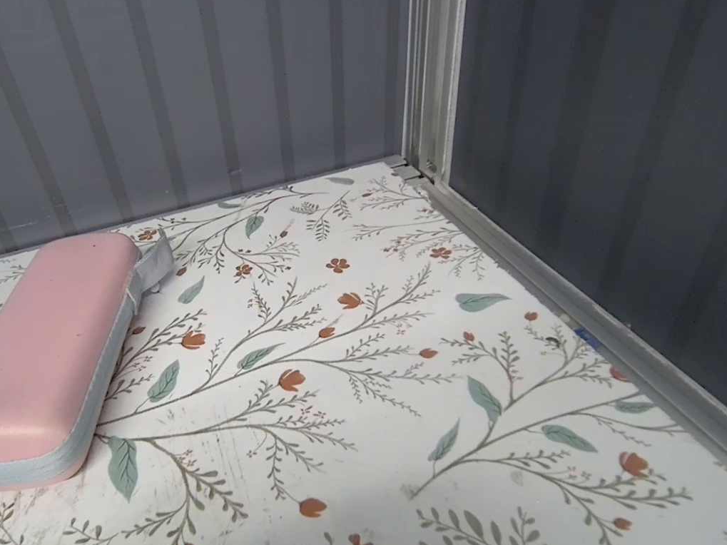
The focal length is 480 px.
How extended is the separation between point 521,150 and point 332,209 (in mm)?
159

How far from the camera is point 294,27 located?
427 mm

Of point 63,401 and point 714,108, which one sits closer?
point 63,401

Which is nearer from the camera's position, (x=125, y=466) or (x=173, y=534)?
(x=173, y=534)

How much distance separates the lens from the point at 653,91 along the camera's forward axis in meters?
0.312

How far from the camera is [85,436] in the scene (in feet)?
0.695

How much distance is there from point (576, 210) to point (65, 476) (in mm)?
367

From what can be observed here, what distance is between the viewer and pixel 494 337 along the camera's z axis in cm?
30.9

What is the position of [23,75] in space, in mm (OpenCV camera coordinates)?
(-268, -145, 351)

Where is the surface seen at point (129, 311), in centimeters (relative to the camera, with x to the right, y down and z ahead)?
(-14.9, 2.3, 28.4)

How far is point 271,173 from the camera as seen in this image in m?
0.485

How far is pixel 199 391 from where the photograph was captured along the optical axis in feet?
0.876

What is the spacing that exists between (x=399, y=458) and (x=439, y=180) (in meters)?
0.344

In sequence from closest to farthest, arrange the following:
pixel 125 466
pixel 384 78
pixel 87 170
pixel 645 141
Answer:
pixel 125 466 → pixel 645 141 → pixel 87 170 → pixel 384 78

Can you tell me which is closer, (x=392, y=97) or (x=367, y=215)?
(x=367, y=215)

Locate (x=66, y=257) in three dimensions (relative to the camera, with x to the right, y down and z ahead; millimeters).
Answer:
(-202, -10, 299)

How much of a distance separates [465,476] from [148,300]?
0.243 m

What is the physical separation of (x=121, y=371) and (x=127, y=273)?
5.9 centimetres

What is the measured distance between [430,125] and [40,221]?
386 millimetres

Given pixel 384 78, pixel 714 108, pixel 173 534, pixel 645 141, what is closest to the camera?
pixel 173 534

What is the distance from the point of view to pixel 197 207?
0.449 metres

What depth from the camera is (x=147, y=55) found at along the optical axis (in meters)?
0.385

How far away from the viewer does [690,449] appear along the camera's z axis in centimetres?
24.9
